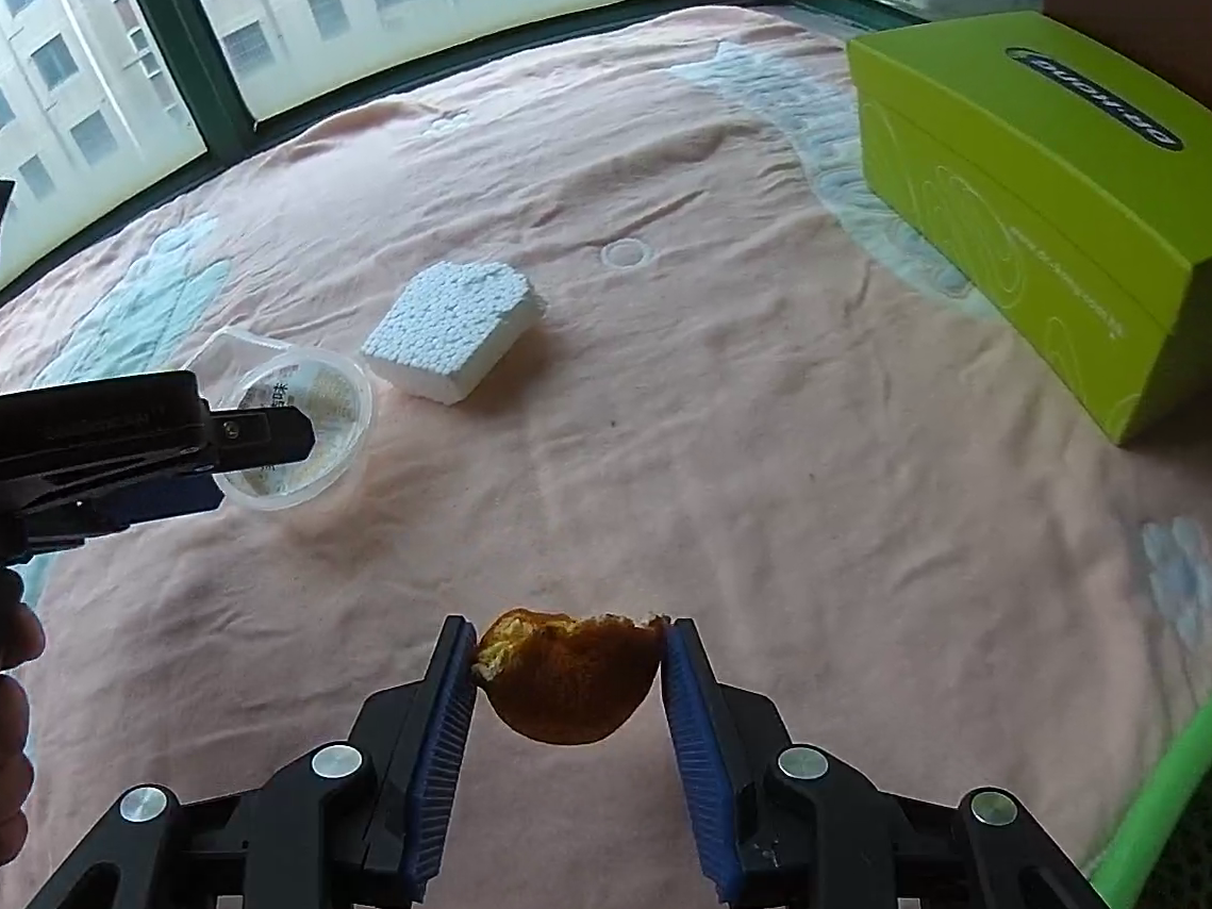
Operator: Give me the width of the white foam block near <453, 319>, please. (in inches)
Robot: 2.7
